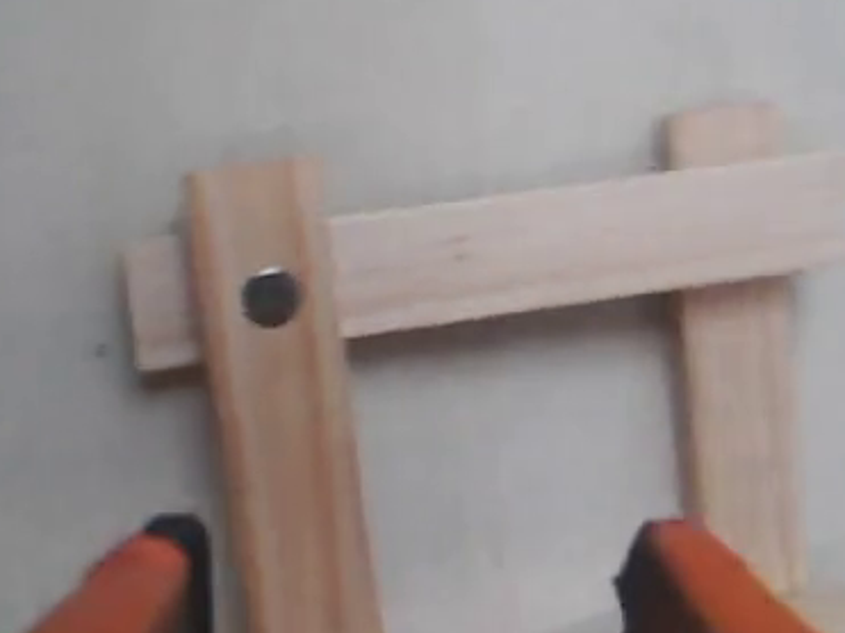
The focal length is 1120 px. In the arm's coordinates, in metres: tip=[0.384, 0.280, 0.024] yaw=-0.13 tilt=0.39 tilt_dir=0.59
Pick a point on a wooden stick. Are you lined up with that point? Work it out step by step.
Wooden stick: pixel (279, 358)
Going straight down, the gripper lands at: (354, 511)
Error right in the picture ~ -0.010 m
Error up in the picture ~ 0.021 m
Picture right, in the arm's axes = (cos(yaw), sin(yaw)) = (cos(-0.13), sin(-0.13)) = (0.992, -0.130)
Picture up, in the arm's axes = (-sin(yaw), cos(yaw)) = (0.130, 0.992)
Move = error right * picture right + error up * picture up = -0.010 * (0.992, -0.130) + 0.021 * (0.130, 0.992) = (-0.007, 0.022) m
Goal = tip + move = (0.384, 0.280) + (-0.007, 0.022) = (0.377, 0.302) m
Length of the move = sqrt((-0.007)**2 + 0.022**2) = 0.023 m
Lined up (within 0.02 m)? 0.023 >= 0.02, so no
